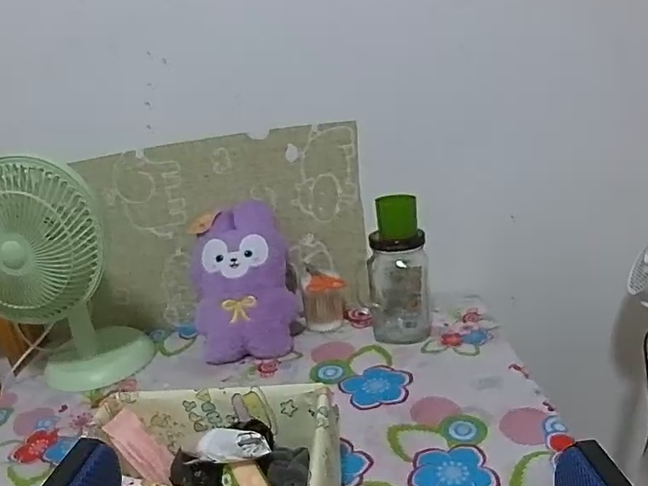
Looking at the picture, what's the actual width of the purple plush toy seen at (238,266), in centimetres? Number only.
12.2
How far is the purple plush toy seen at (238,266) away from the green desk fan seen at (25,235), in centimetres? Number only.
27.8
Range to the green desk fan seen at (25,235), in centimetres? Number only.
52.1
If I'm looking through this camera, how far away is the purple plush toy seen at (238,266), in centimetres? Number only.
67.9
